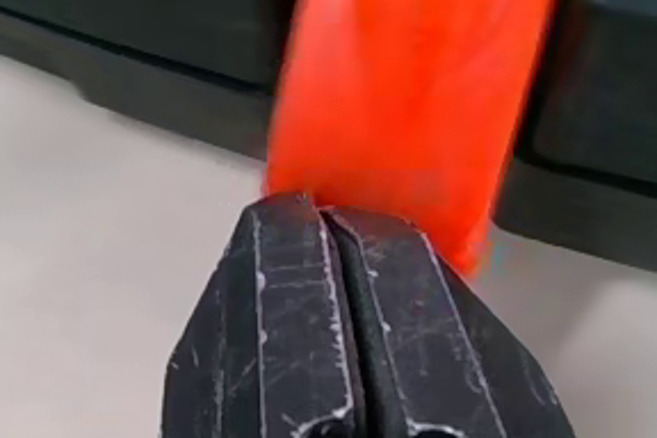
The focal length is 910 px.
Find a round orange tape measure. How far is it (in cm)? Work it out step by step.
Pixel: (416, 44)
Edges: (286, 64), (514, 129)
Apparent span = √((514 - 286)² + (129 - 64)²) = 237 px
Real span ≈ 2.6 cm
Distance from the camera = focal length · real span / apparent span = 910 · 2.6 / 237 = 10.0 cm
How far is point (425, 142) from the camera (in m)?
0.098
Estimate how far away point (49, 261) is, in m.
0.154
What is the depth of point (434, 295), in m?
0.081
